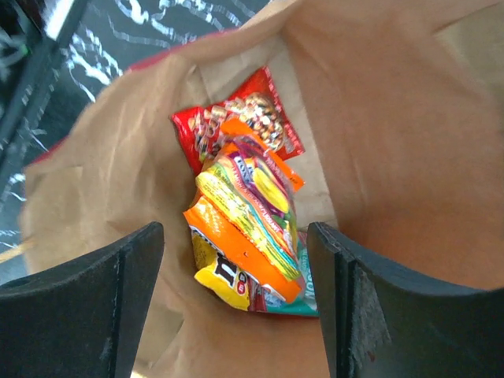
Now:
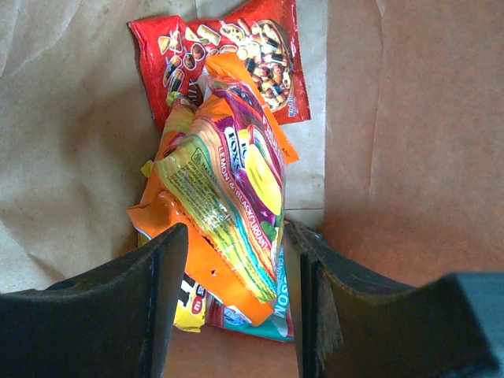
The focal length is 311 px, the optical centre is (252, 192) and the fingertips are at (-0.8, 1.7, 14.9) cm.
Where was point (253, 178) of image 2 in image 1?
[261, 188]
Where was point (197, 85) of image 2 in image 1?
[217, 144]
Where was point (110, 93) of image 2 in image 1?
[164, 158]
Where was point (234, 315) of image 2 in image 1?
[272, 298]
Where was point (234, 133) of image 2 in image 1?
[241, 160]
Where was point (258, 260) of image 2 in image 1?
[274, 239]
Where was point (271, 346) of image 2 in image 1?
[306, 323]
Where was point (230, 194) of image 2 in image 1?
[244, 195]
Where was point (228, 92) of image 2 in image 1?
[235, 139]
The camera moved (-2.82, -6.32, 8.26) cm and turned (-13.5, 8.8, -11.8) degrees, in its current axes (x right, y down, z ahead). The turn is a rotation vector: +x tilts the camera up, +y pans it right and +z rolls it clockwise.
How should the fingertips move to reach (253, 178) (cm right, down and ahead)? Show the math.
In image 1: (261, 188)
Lens distortion: small
With the camera's turn undone = (261, 188) rotated by (13.5, -8.8, 11.8) degrees = (221, 110)
Disparity in y = 110 - 178 = -68 px
Pixels from centre = 110 - 192 = -82 px
Depth = (focal length · move down - pixels from centre · move ahead) / disparity = (311 · (-6.32) - (-82) · 8.26) / (-68) = (-1965.52 - (-677.32)) / (-68) = -1288.2 / (-68) = 18.9 cm
Right of the camera = (x - centre x) · depth / focal length = (253 - 252) · 18.9 / 311 = 0.1 cm
Down from the camera = (y - centre y) · depth / focal length = (178 - 192) · 18.9 / 311 = -0.9 cm
Offset = (right, down, depth) - fingertips = (0.1, -0.9, 18.9) - (-0.8, 1.7, 14.9) = (0.9, -2.6, 4.0) cm
Is that point where the fingertips would close? no
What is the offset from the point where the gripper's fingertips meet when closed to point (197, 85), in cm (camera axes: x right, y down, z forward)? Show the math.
In image 1: (217, 144)
Lens distortion: small
With the camera's turn undone = (217, 144) rotated by (13.5, -8.8, 11.8) degrees = (183, 50)
Disparity in y = 50 - 85 = -35 px
Pixels from centre = 50 - 192 = -142 px
Depth = (focal length · move down - pixels from centre · move ahead) / disparity = (311 · (-6.32) - (-142) · 8.26) / (-35) = (-1965.52 - (-1172.92)) / (-35) = -792.6 / (-35) = 22.6 cm
Right of the camera = (x - centre x) · depth / focal length = (197 - 252) · 22.6 / 311 = -4.0 cm
Down from the camera = (y - centre y) · depth / focal length = (85 - 192) · 22.6 / 311 = -7.8 cm
Offset = (right, down, depth) - fingertips = (-4.0, -7.8, 22.6) - (-0.8, 1.7, 14.9) = (-3.2, -9.5, 7.7) cm
Is that point where the fingertips would close? no
